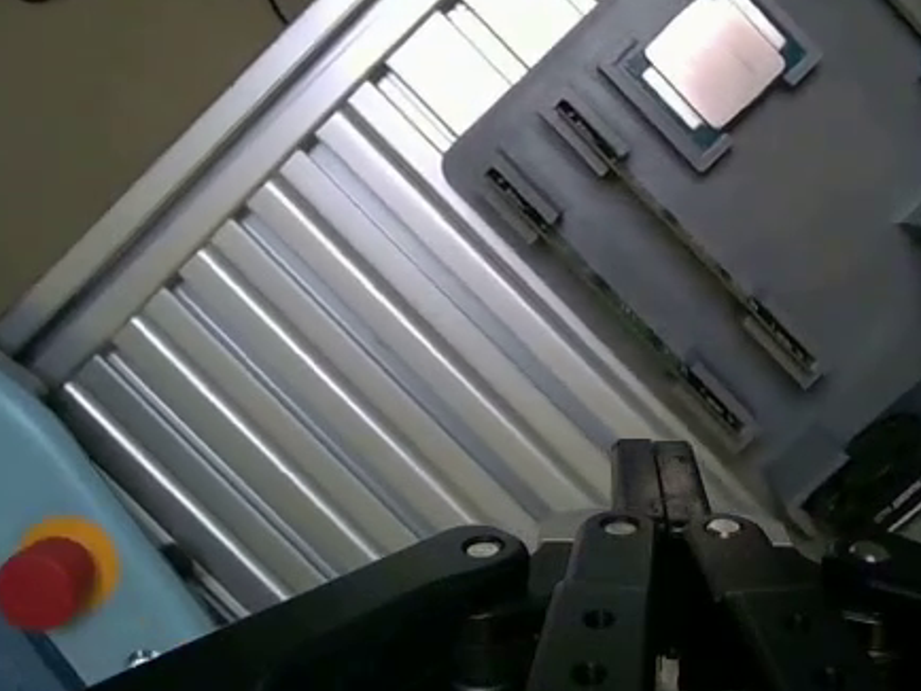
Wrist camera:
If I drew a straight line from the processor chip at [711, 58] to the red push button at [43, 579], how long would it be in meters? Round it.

0.30

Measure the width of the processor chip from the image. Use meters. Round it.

0.05

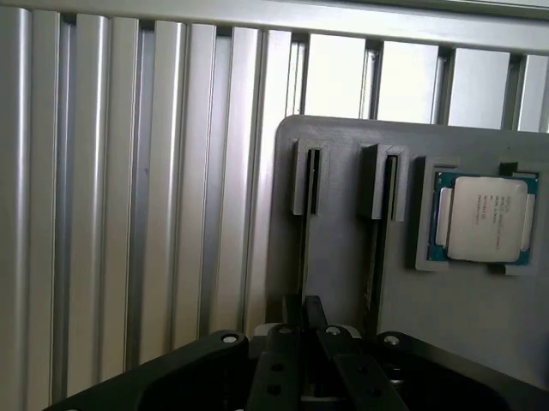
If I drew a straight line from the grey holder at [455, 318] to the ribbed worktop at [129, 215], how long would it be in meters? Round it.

0.18

